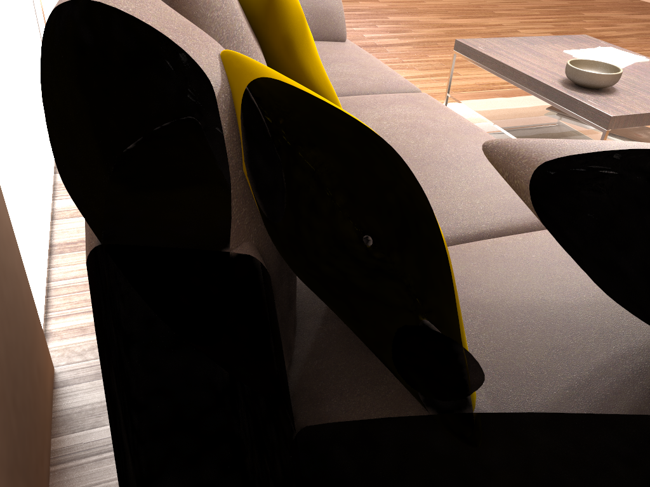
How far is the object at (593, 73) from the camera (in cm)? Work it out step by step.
Edge pixels: (565, 69), (620, 78)
Physical size ≈ 23.4 cm
Size in the image = sqrt((620 - 565)^2 + (78 - 69)^2) = 56 px
Focal length ≈ 560 px
Distance = focal length * physical size / size in the image = 560 * 23.4 / 56 = 234.0 cm
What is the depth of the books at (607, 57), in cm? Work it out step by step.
Edge pixels: (564, 50), (649, 60)
Physical size ≈ 42.8 cm
Size in the image = sqrt((649 - 564)^2 + (60 - 50)^2) = 86 px
Distance = focal length * physical size / size in the image = 560 * 42.8 / 86 = 278.7 cm
